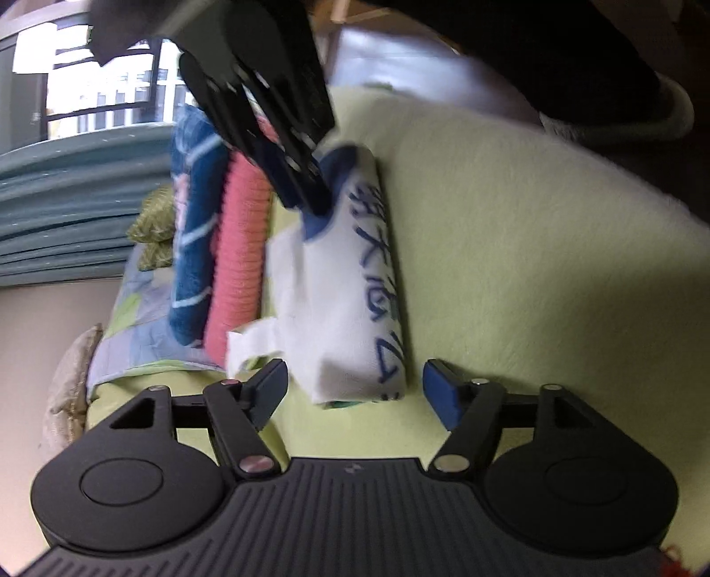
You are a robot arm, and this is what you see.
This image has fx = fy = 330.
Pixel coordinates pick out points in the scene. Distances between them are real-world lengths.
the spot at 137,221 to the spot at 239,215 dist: 0.58 meters.
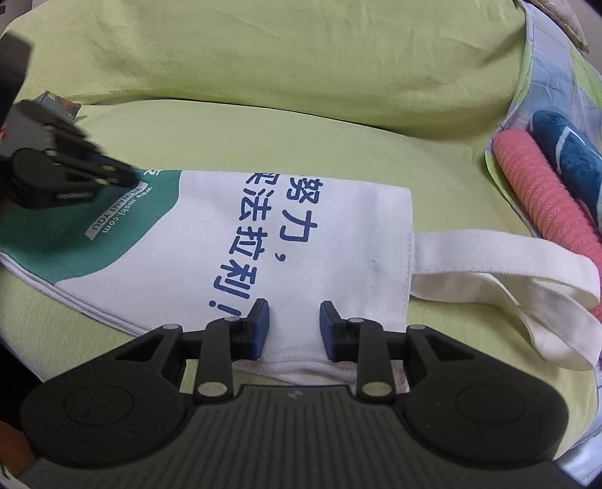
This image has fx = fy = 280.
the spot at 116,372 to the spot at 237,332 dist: 0.05 meters.
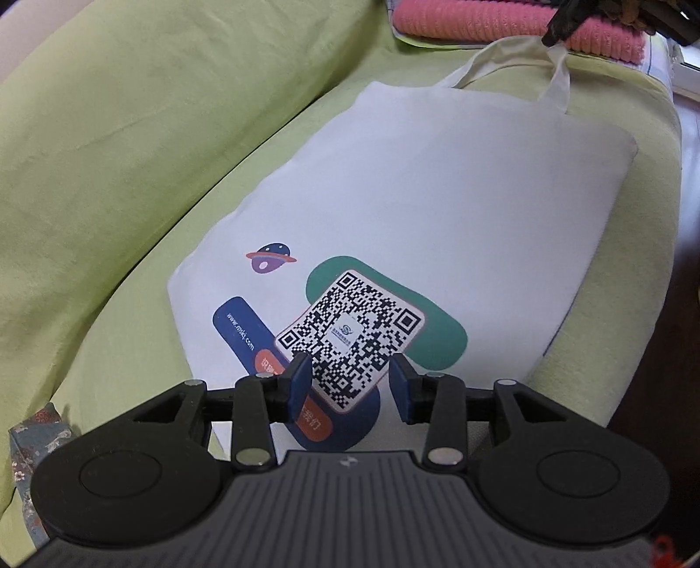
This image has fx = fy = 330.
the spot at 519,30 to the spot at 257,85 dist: 0.38 meters.
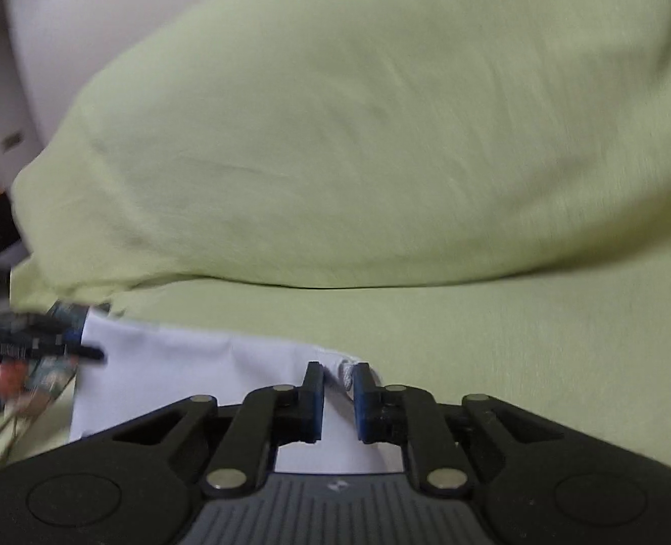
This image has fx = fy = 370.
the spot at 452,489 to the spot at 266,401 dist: 0.05 meters.
